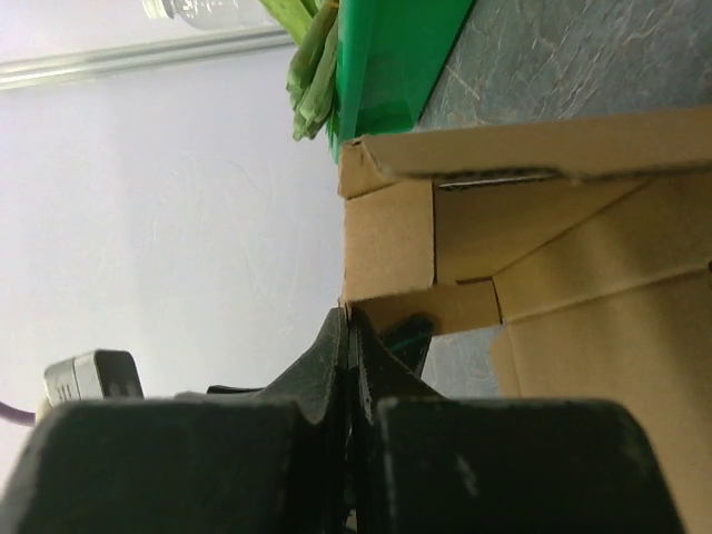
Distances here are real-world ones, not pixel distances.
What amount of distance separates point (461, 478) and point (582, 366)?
0.138 metres

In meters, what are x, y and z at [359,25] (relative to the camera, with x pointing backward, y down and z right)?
(-0.164, -0.092, 0.002)

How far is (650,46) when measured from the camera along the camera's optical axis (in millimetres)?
106

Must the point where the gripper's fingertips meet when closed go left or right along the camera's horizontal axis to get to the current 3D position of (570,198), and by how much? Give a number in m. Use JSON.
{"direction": "right", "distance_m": 0.061}

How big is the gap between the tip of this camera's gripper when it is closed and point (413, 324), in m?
0.066

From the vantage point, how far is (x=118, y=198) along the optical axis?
2.420 feet

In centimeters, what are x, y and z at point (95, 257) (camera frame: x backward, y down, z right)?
(-72.5, -1.7, -43.5)

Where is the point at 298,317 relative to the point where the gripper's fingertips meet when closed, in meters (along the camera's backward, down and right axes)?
(-0.588, 0.066, -0.091)

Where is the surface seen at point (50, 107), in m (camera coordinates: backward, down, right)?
(-0.745, -0.278, -0.526)

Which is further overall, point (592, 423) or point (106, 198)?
point (106, 198)

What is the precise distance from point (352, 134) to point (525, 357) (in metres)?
0.158

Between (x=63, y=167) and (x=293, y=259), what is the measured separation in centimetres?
42.3

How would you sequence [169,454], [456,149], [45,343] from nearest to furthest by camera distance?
[169,454] → [456,149] → [45,343]

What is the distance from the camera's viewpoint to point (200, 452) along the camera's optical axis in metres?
0.032

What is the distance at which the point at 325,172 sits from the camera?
0.765 m

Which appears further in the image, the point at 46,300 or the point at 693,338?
the point at 46,300

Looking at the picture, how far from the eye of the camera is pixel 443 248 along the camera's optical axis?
0.476 ft

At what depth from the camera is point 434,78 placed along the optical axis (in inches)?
9.58

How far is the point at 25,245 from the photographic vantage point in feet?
2.360

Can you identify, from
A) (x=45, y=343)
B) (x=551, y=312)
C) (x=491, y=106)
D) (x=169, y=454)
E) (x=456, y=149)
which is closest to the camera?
(x=169, y=454)

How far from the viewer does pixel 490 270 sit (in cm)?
18.4

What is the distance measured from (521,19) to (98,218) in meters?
0.758

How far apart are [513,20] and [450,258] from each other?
9.4 cm

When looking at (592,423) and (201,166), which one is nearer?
(592,423)

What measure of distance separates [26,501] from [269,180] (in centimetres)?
75.7

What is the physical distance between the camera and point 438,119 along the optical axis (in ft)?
0.869

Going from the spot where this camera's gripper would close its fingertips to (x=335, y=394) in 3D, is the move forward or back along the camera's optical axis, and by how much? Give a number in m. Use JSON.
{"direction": "back", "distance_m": 0.068}
